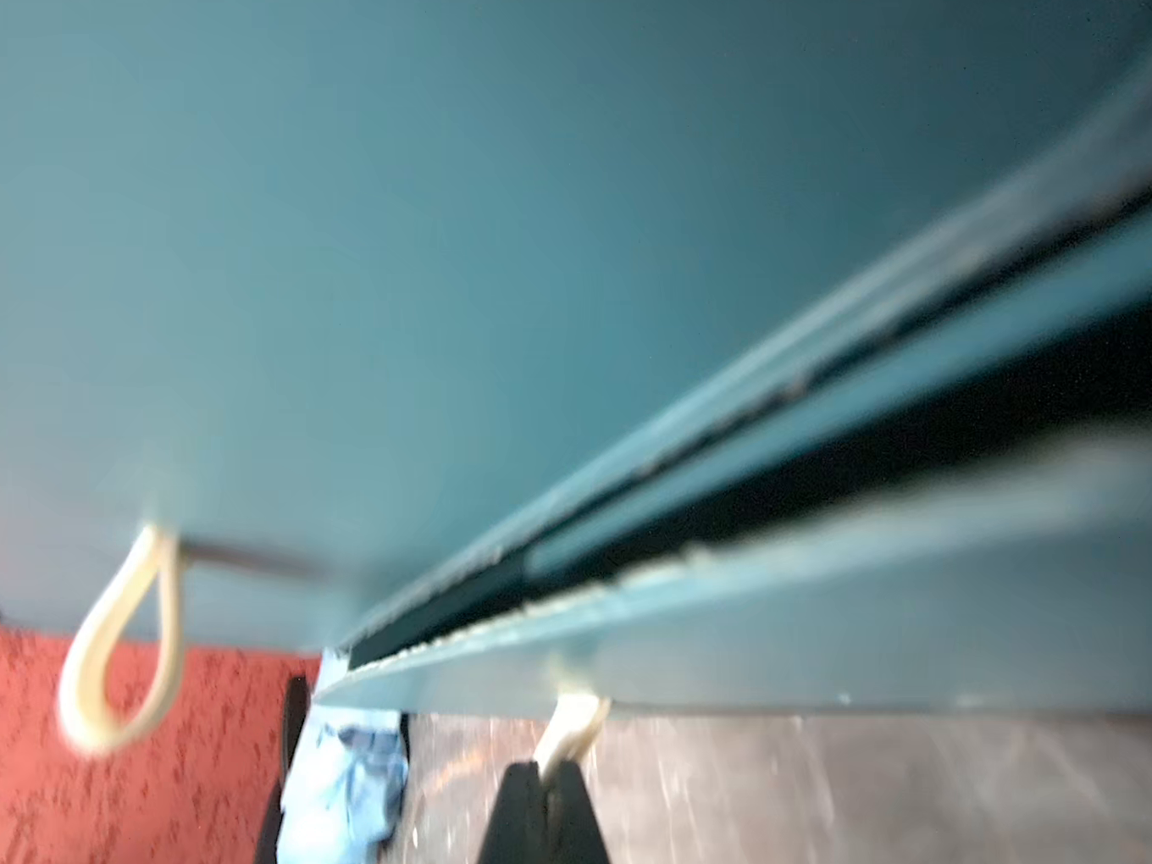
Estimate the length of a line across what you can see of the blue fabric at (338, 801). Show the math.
Actual size: about 6.3 cm
Opposite edges: (283, 791), (399, 813)
Size in the image = sqrt((399 - 283)^2 + (813 - 791)^2) = 118 px
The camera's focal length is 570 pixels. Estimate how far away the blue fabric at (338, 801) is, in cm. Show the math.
Depth = focal length * actual size / size in the image = 570 * 6.3 / 118 = 30.4 cm
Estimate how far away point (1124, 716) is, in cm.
7.4
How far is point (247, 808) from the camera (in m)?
0.57
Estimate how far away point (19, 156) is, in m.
0.03
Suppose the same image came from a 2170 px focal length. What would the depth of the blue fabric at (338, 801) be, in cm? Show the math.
Depth = focal length * actual size / size in the image = 2170 * 6.3 / 118 = 115.9 cm
